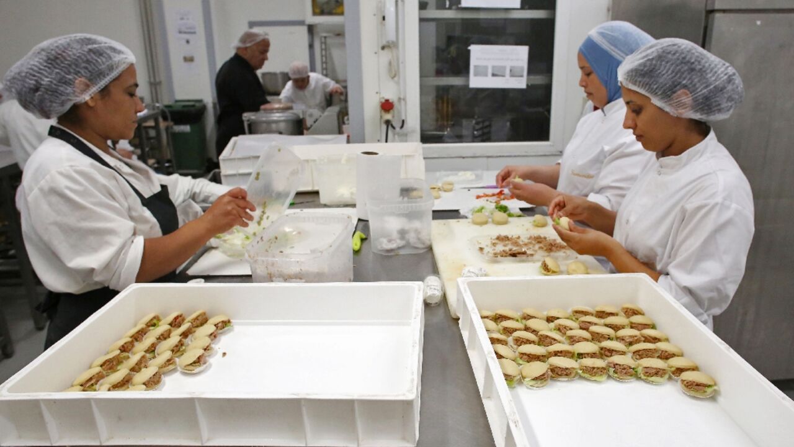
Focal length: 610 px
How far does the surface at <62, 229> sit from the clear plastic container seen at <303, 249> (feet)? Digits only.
2.2
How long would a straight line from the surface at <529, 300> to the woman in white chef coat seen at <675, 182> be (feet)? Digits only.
1.8
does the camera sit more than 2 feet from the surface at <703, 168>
Yes
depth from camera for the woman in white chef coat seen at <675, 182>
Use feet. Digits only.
5.7
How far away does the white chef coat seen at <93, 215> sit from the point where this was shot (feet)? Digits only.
5.5
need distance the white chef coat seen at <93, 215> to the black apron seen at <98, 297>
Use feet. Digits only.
0.9
